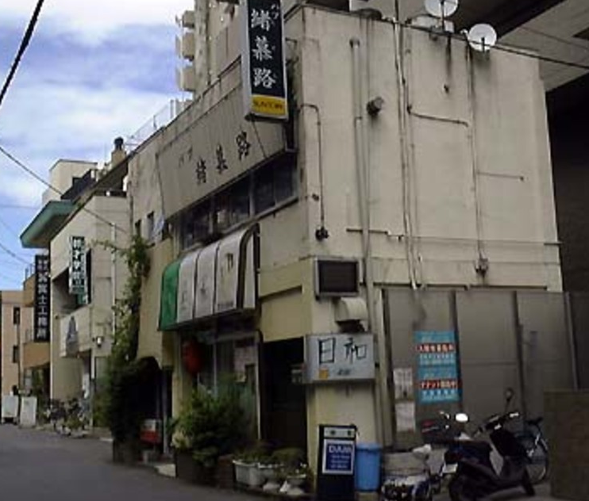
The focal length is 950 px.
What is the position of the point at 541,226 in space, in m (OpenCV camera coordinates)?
(4.64, -0.45, 17.83)

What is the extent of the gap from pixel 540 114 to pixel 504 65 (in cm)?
120

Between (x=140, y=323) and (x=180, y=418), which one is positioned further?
(x=140, y=323)

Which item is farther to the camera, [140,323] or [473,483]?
[140,323]

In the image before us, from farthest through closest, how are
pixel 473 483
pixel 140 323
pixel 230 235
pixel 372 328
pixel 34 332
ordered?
pixel 34 332 > pixel 140 323 > pixel 230 235 > pixel 372 328 > pixel 473 483

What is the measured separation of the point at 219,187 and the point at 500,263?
5.74 m

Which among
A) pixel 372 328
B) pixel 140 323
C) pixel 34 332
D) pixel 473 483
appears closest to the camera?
pixel 473 483

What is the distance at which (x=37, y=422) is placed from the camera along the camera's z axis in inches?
2054

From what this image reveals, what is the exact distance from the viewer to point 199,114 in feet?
65.8

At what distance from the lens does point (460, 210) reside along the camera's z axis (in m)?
16.8

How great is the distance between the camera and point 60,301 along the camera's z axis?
5043 cm

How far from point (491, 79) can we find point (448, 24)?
4.77 ft

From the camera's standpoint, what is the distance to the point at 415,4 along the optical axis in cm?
2530

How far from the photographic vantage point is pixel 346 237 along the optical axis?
15524 mm

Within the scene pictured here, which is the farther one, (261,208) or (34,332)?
(34,332)

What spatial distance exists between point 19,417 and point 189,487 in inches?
1554

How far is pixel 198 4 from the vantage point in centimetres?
5049

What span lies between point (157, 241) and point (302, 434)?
8308 millimetres

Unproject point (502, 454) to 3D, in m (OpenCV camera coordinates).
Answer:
(2.95, 2.90, 13.50)

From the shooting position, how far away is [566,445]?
12.9m

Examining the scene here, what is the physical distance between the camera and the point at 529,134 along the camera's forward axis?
59.0 feet

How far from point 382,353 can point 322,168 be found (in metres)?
3.16

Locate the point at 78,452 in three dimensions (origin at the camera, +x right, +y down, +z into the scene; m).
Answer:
(-6.66, 6.24, 29.36)
